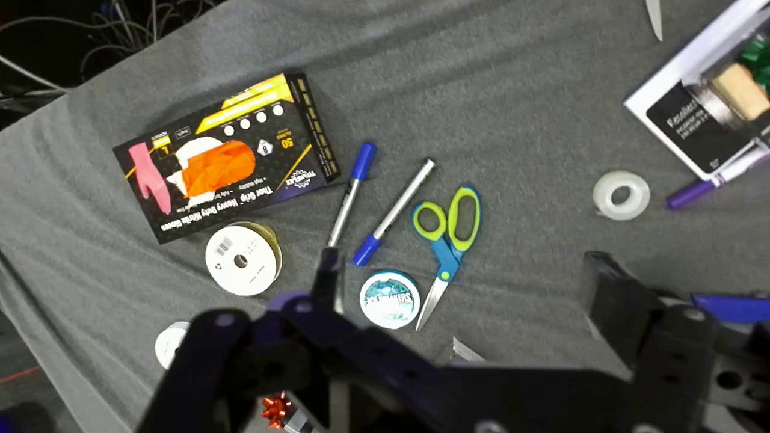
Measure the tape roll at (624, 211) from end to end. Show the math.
Real size ≈ 5.8 cm
Edges: (621, 171), (621, 220)
Apparent size = 220 - 171 = 49 px
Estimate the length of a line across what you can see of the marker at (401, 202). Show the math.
Real size ≈ 16.6 cm
Edges: (355, 264), (433, 161)
Apparent size = sqrt((433 - 355)^2 + (264 - 161)^2) = 129 px
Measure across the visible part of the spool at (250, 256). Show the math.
Real size ≈ 10.6 cm
Edges: (209, 271), (279, 247)
Apparent size = sqrt((279 - 209)^2 + (271 - 247)^2) = 74 px
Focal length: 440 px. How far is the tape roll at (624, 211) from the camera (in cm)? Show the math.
Distance = focal length * real size / apparent size = 440 * 5.8 / 49 = 52.1 cm
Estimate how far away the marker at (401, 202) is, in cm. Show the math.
Distance = focal length * real size / apparent size = 440 * 16.6 / 129 = 56.6 cm
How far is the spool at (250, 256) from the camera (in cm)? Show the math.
Distance = focal length * real size / apparent size = 440 * 10.6 / 74 = 63.0 cm
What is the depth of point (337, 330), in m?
0.10
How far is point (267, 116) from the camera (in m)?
0.50
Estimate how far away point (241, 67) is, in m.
0.54
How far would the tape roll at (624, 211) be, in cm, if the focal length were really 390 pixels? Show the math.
Distance = focal length * real size / apparent size = 390 * 5.8 / 49 = 46.2 cm
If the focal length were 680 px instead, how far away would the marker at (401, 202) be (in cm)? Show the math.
Distance = focal length * real size / apparent size = 680 * 16.6 / 129 = 87.5 cm
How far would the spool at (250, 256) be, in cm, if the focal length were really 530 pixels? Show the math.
Distance = focal length * real size / apparent size = 530 * 10.6 / 74 = 75.9 cm
